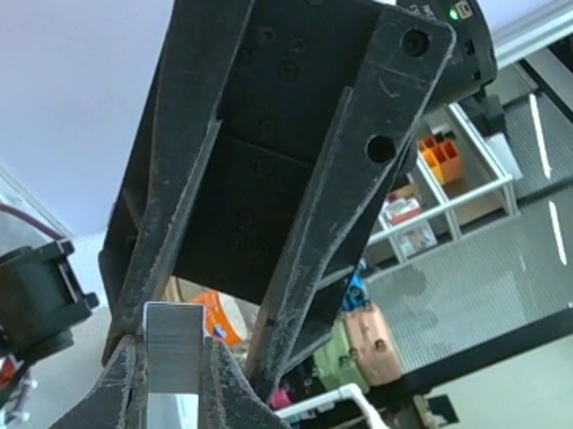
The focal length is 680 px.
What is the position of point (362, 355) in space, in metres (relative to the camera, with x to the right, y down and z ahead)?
(0.450, 0.863, 4.199)

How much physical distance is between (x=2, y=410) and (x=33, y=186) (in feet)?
1.183

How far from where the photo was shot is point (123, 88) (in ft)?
2.607

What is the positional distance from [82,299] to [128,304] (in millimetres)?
382

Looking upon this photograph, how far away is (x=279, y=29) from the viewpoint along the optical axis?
20.9cm

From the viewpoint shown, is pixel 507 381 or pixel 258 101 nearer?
pixel 258 101

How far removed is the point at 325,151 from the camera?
193mm

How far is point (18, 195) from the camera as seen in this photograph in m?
0.828

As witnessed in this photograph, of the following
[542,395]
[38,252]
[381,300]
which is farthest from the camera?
[381,300]

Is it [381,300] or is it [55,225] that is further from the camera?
[381,300]

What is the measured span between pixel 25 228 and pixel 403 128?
70.9cm

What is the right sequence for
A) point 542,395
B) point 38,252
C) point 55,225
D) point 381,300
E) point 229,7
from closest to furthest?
1. point 229,7
2. point 38,252
3. point 55,225
4. point 542,395
5. point 381,300

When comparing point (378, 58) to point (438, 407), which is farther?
point (438, 407)

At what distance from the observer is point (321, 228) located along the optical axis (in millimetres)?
179

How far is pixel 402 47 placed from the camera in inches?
7.94

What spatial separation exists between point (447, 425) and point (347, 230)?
4.120 meters

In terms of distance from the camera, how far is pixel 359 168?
0.190 meters

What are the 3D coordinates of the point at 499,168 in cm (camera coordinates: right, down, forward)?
(130.9, -27.5, 455.1)

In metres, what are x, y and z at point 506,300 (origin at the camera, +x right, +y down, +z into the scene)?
(1.289, 0.526, 4.279)

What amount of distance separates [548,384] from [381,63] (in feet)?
13.863

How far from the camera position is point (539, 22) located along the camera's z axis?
842 millimetres

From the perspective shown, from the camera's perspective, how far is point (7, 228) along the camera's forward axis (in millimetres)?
762

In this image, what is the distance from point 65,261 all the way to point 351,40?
0.380 m
